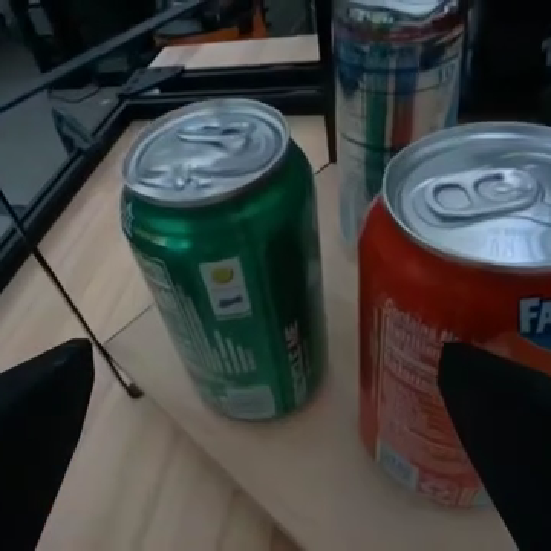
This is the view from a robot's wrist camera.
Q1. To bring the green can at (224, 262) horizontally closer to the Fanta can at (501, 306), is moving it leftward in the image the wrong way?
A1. yes

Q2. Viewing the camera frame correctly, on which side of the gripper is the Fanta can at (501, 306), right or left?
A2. right

